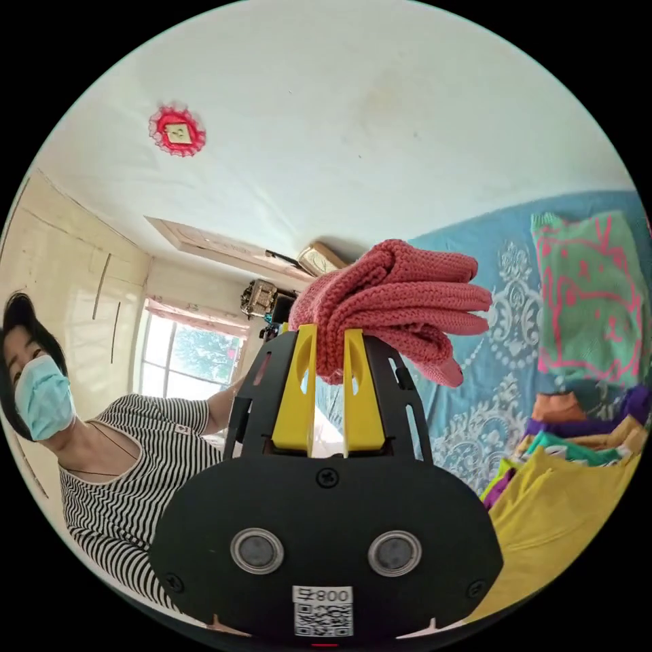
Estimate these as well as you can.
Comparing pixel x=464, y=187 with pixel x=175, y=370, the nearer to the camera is pixel x=464, y=187.
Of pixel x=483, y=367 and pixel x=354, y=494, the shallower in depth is pixel x=354, y=494.
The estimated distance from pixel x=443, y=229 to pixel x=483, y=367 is 48.8 centimetres.
